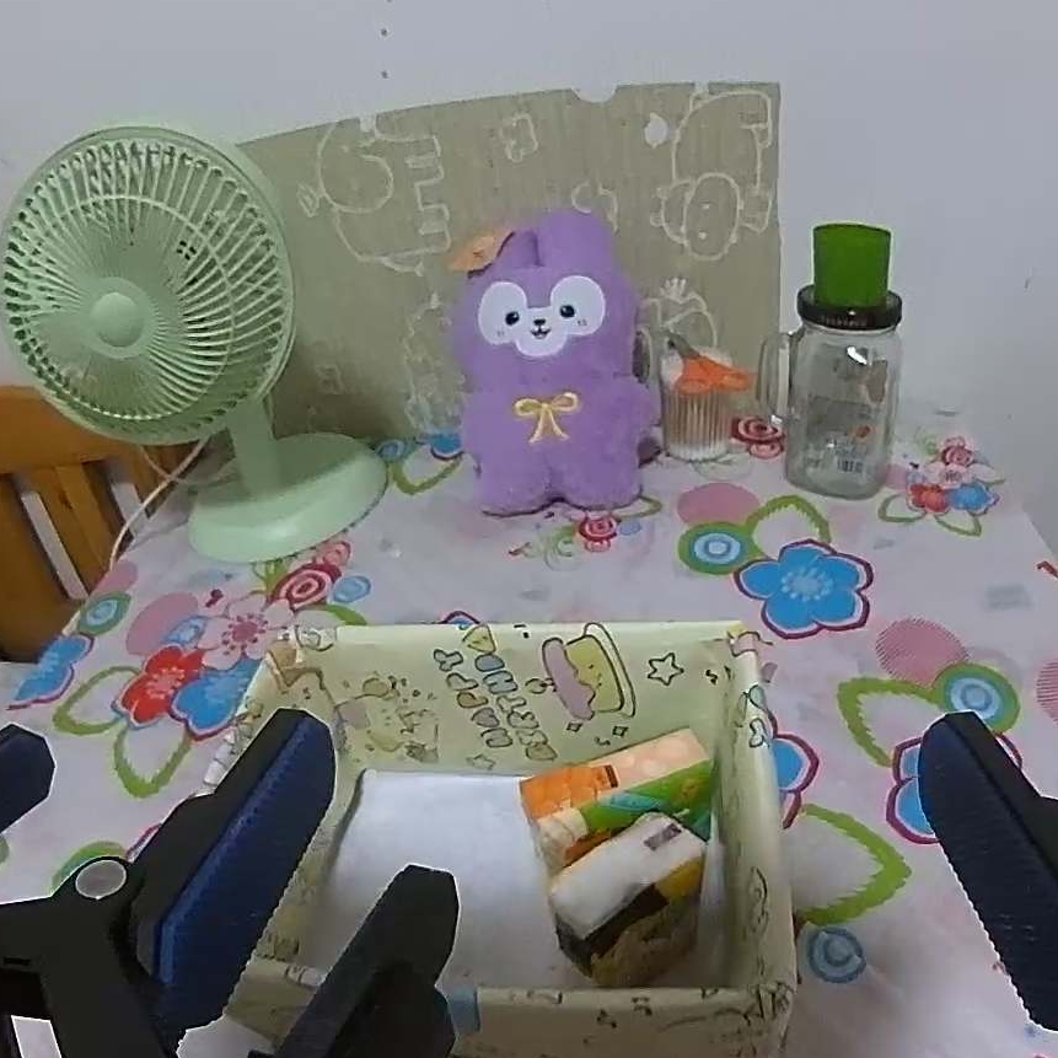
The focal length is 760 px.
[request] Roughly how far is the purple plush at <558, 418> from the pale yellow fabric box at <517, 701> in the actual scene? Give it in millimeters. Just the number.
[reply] 252
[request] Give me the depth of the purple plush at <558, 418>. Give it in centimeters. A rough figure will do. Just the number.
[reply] 51
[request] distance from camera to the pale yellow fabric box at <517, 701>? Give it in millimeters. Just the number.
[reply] 301
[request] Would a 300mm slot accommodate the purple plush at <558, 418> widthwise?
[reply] yes
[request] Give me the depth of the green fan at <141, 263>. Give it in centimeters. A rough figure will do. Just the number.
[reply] 35
